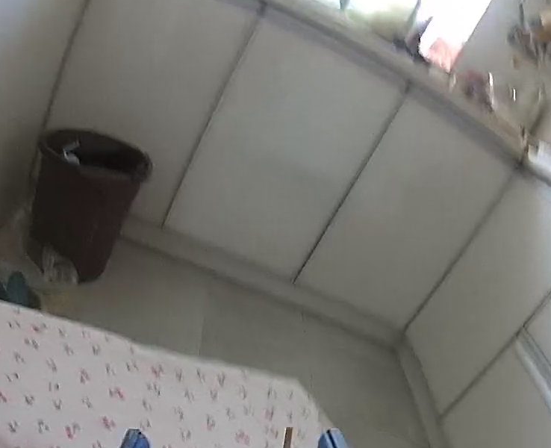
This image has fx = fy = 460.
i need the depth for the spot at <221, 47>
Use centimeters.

Somewhere near 105 cm.

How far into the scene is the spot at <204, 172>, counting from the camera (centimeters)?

Somewhere near 118 cm.

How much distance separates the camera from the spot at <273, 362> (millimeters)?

Roughly 1103 mm from the viewpoint.

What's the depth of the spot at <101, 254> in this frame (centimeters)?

Roughly 100 cm from the viewpoint.

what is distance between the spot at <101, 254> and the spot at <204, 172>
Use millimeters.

approx 342 mm

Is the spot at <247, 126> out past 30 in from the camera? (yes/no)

yes

